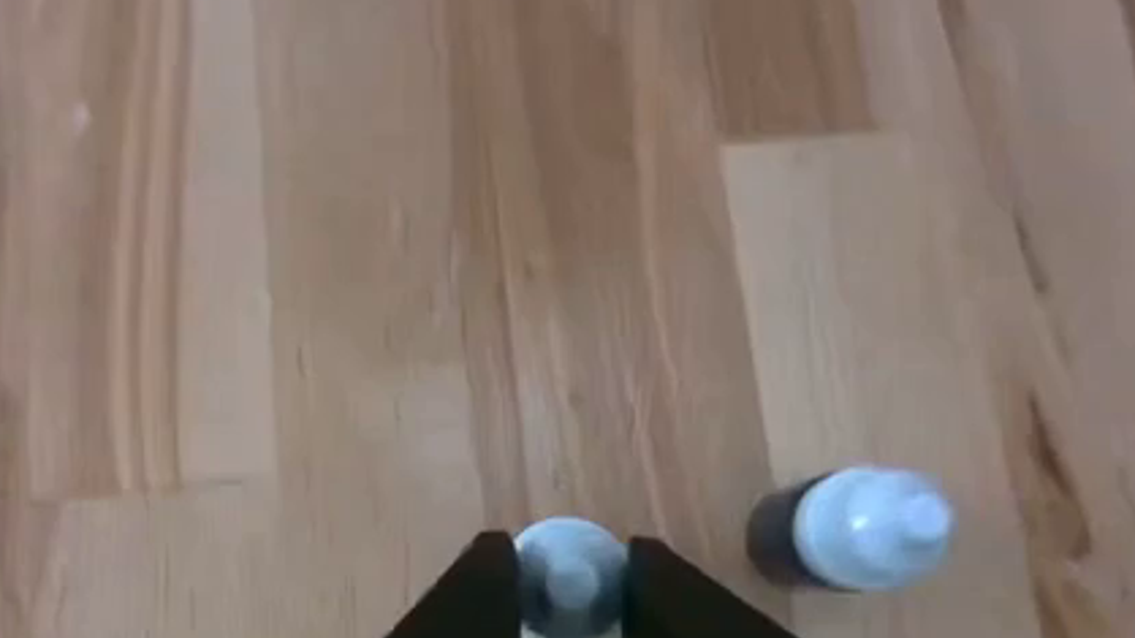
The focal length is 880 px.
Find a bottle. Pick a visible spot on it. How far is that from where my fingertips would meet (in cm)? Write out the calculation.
Where the fingertips would meet: pixel (590, 584), depth: about 11.0 cm
Bottle: pixel (856, 530), depth: about 11.7 cm
Ahead = object depth - fingertip depth = 11.7 - 11.0 = 0.7 cm
Right of the fingertips: about 3.6 cm
Down from the fingertips: about -0.6 cm
Distance = sqrt(ahead^2 + right^2 + down^2) = sqrt(0.7^2 + 3.6^2 + (-0.6)^2) = 3.7 cm
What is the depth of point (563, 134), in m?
0.17
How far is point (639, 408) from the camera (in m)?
0.16
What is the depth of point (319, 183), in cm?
16.7
